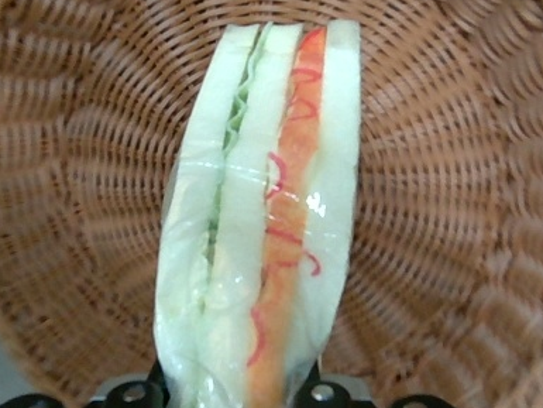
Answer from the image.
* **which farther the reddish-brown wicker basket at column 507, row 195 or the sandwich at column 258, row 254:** The reddish-brown wicker basket
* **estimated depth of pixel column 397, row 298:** 270 mm
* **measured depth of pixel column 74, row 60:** 263 mm
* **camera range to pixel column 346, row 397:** 117 mm
